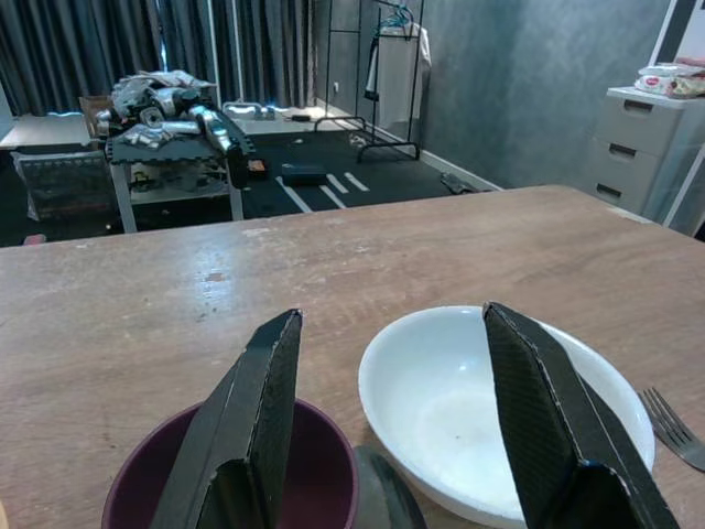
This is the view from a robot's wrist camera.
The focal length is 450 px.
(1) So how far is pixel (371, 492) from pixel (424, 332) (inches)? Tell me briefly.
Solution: Somewhere around 4.3 inches.
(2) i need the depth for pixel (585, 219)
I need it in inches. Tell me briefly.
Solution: It's 24.2 inches away.
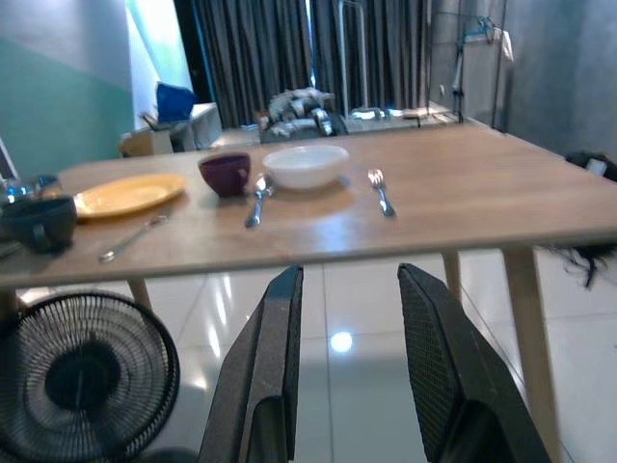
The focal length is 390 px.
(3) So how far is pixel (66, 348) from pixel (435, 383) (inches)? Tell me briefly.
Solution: Somewhere around 29.9 inches.
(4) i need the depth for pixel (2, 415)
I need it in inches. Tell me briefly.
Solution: It's 24.8 inches away.
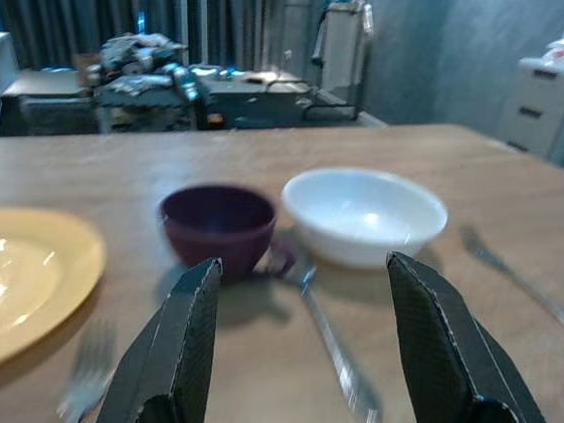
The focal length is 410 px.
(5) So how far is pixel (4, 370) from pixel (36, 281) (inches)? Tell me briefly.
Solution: Somewhere around 3.0 inches.
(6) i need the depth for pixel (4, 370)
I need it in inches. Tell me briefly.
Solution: It's 9.3 inches away.
